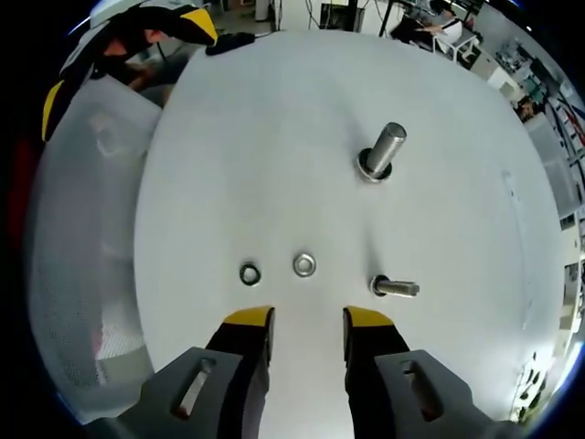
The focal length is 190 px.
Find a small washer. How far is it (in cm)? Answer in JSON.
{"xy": [303, 264], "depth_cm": 15.8}
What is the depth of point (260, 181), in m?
0.178
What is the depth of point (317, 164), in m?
0.183
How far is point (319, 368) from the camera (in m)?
0.134
